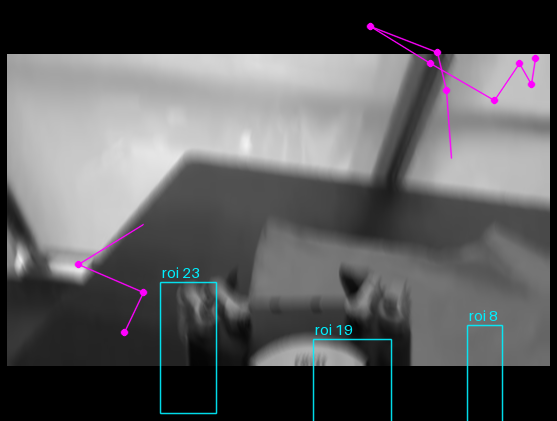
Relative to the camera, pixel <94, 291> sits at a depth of 33.6 centimetres.
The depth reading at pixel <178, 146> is 84.6 centimetres.
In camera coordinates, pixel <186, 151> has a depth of 85.6 centimetres.
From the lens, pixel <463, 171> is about 81.3 centimetres away.
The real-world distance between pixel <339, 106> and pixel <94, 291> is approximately 67.9 centimetres.
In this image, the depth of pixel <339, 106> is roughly 74.8 centimetres.
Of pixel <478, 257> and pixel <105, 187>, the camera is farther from pixel <105, 187>.
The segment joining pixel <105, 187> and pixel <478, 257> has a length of 104.8 centimetres.
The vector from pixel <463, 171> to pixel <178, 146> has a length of 84.8 centimetres.
